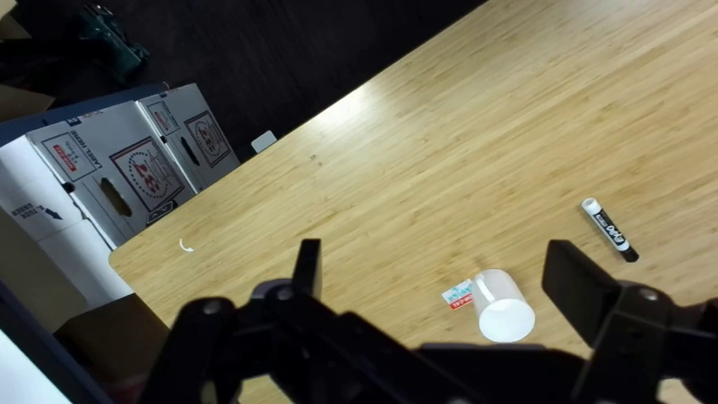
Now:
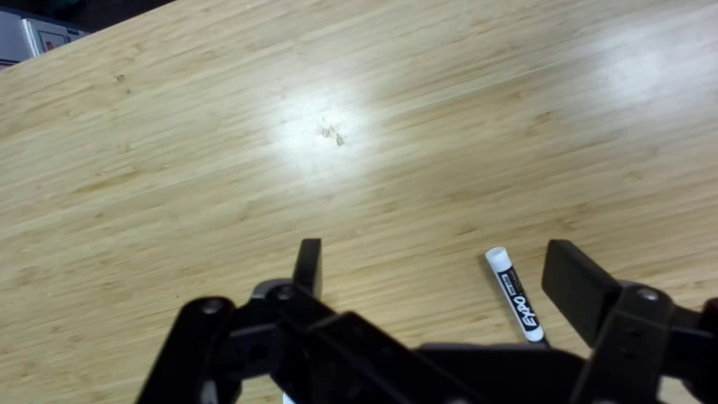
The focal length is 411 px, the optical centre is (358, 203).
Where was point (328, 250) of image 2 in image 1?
[474, 228]
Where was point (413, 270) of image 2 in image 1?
[533, 226]
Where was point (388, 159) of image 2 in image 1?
[505, 161]
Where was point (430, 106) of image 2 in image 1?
[528, 120]
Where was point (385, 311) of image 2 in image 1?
[518, 256]
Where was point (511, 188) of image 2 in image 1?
[592, 158]
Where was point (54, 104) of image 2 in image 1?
[271, 184]
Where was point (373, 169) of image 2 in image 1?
[495, 170]
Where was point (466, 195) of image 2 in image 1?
[562, 170]
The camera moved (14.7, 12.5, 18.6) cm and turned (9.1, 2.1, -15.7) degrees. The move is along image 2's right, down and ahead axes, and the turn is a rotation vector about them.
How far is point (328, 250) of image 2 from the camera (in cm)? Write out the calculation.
Match in image 1: (474, 228)
Lens distortion: small
Without the rotation = (474, 228) rotated by (-9.1, -2.1, 15.7) degrees = (441, 323)
Disparity in x = 441 − 328 = 113 px
Pixels from centre = 441 − 358 = 83 px
Depth = (focal length × move right − pixels from centre × move ahead) ÷ disparity = (411 × 14.7 − 83 × 18.6) ÷ 113 = (6041.7 − 1543.8) ÷ 113 = 4497.9 ÷ 113 = 39.8 cm
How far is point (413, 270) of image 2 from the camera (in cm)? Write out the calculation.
Match in image 1: (533, 226)
Lens distortion: small
Without the rotation = (533, 226) rotated by (-9.1, -2.1, 15.7) degrees = (499, 337)
Disparity in x = 499 − 413 = 86 px
Pixels from centre = 499 − 358 = 141 px
Depth = (focal length × move right − pixels from centre × move ahead) ÷ disparity = (411 × 14.7 − 141 × 18.6) ÷ 86 = (6041.7 − 2622.6) ÷ 86 = 3419.1 ÷ 86 = 39.8 cm
